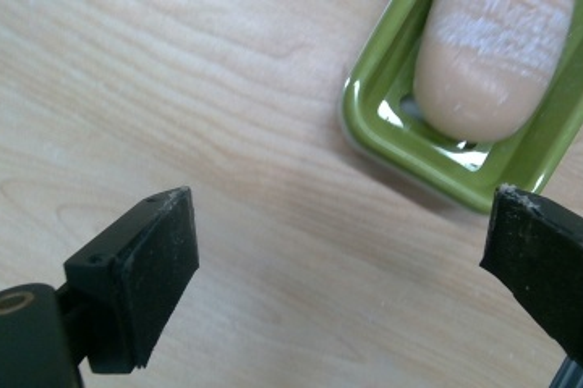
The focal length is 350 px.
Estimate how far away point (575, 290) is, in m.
0.070
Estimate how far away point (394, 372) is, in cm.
19.0
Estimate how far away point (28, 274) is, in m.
0.179
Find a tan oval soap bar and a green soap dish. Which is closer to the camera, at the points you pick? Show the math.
Tan oval soap bar: pixel (493, 44), depth ≈ 13.6 cm
Green soap dish: pixel (462, 168), depth ≈ 15.8 cm
Depths: 13.6 < 15.8
Closer to the camera: tan oval soap bar
